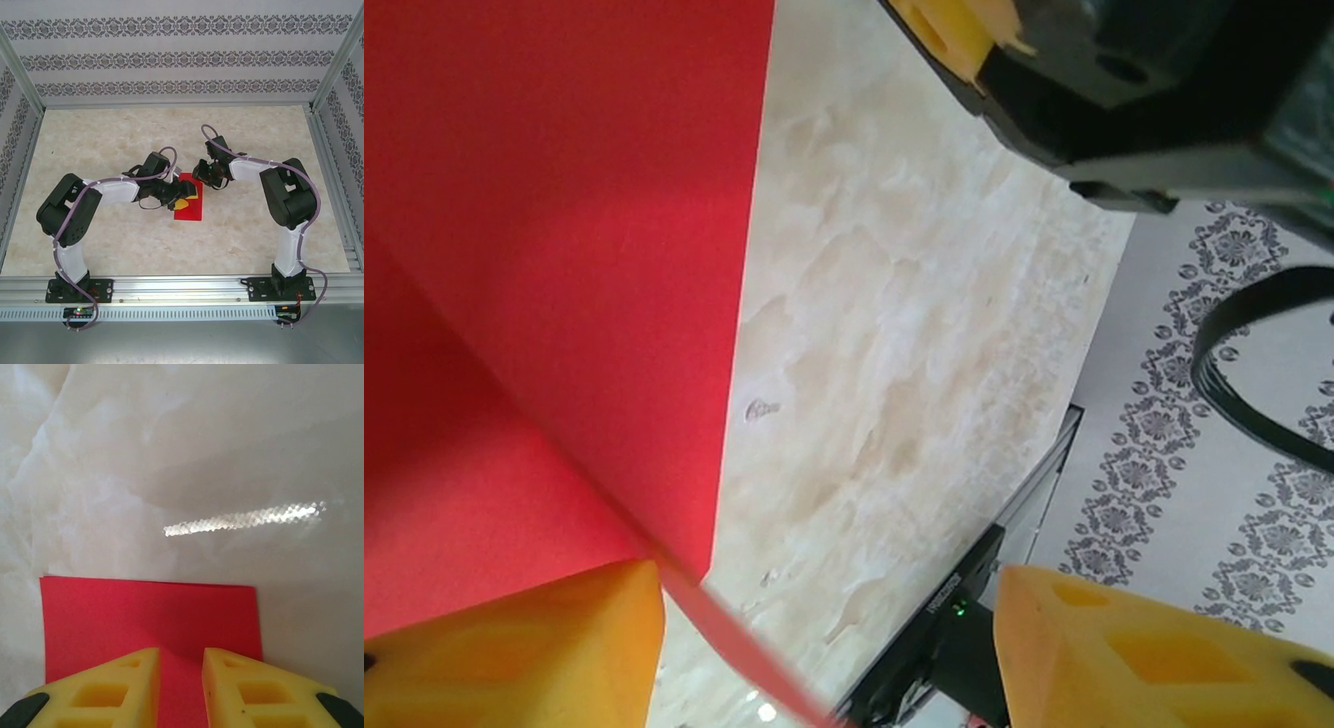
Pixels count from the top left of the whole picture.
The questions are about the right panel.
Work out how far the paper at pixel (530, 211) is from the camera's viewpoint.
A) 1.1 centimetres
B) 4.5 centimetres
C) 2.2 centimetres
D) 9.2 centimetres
D) 9.2 centimetres
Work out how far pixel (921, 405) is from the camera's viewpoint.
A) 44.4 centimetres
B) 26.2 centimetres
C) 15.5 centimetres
B) 26.2 centimetres
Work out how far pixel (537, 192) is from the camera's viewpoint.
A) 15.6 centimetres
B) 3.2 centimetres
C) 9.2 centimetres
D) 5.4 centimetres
C) 9.2 centimetres
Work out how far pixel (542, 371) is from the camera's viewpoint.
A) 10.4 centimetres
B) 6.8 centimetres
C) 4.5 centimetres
A) 10.4 centimetres
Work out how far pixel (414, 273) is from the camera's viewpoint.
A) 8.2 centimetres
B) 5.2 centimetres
A) 8.2 centimetres
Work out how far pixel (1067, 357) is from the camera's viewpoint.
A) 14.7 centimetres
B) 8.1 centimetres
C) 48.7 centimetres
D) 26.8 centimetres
C) 48.7 centimetres
